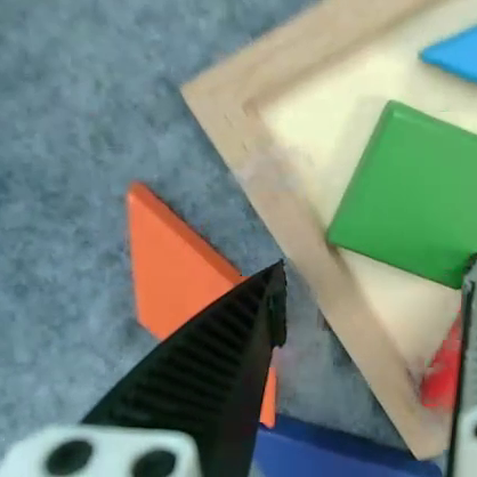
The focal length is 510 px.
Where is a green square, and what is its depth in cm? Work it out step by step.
Position in the image: (435, 191)
Edge pixels: (402, 269), (463, 130)
Apparent size = sqrt((463 - 402)**2 + (269 - 130)**2) = 152 px
Actual size ~ 3.5 cm
Distance from the camera = focal length * actual size / apparent size = 510 * 3.5 / 152 = 11.7 cm
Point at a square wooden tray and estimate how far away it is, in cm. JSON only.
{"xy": [288, 111], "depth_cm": 11.6}
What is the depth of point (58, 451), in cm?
7.2
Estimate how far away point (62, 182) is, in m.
0.127
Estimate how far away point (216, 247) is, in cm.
13.3
